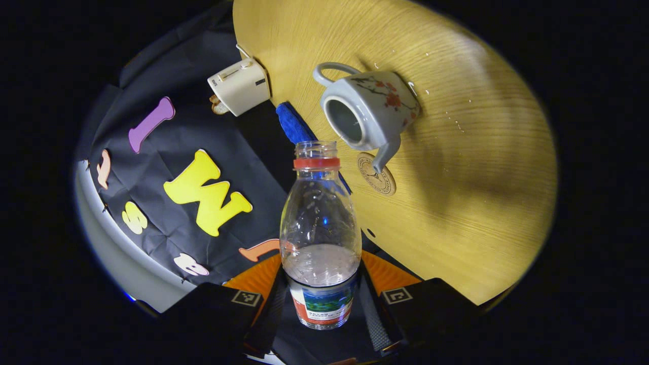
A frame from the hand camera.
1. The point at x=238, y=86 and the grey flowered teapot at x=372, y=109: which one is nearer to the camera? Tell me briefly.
Looks like the grey flowered teapot.
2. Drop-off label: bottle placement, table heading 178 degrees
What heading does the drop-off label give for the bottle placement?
The label gives 178 degrees.
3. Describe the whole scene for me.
A fisheye wrist view shows a clear bottle with some liquid held between the gripper's fingers. A pale teapot with a floral pattern and a round coaster are on a wood-grain table to the right. On the left, colorful letter cutouts lie on dark fabric, with a small white boxy object near the table edge.
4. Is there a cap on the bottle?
No, the top of the bottle is open.
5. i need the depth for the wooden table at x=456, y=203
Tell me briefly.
About 6.8 inches from the camera.
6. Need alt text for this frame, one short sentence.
A gripper holds a clear plastic bottle beside a wooden table with a floral teapot.
